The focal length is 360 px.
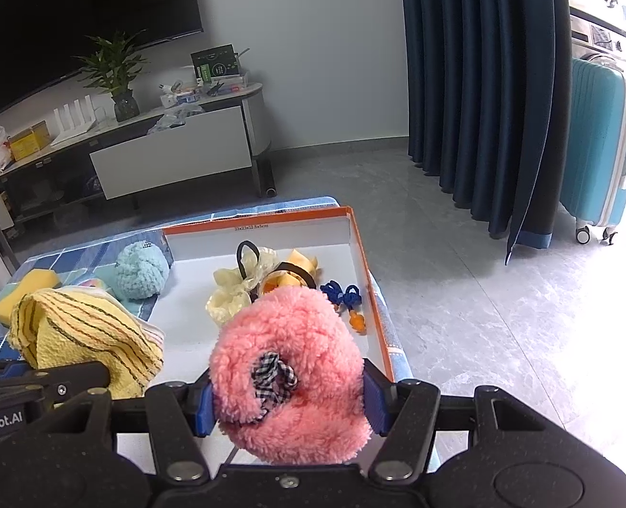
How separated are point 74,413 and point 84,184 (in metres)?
1.604

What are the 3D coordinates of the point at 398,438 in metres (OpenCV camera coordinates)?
(0.018, 0.037, 0.064)

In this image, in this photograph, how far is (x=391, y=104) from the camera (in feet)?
5.368

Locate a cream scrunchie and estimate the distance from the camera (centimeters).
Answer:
[235, 293], 30.6 centimeters

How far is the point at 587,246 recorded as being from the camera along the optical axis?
0.970 metres

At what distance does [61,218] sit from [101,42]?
2.831 feet

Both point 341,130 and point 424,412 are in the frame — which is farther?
point 341,130

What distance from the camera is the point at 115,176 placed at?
3.852 feet

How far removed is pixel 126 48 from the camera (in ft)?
3.830

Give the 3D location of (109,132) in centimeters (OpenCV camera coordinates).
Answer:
(-78.1, -49.3, 116.8)

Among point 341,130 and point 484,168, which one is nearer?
point 484,168

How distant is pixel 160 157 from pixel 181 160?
0.269 feet

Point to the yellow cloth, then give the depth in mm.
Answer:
[86, 334], 146 mm

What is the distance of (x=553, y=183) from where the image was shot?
816 mm

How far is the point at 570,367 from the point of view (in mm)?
633

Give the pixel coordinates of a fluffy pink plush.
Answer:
(287, 368)

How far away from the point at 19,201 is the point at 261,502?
186.3 centimetres

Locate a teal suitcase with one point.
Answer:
(597, 157)

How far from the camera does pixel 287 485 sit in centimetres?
5.0

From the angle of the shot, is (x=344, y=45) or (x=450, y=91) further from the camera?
(x=344, y=45)

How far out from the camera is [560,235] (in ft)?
3.406
